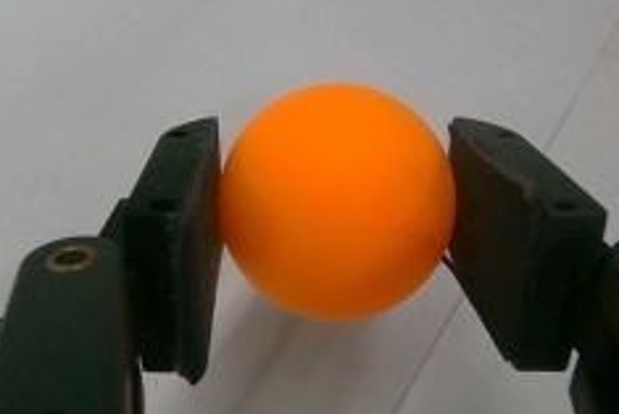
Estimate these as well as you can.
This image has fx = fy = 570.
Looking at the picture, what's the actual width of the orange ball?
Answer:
0.039 meters
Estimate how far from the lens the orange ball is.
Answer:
0.083 meters
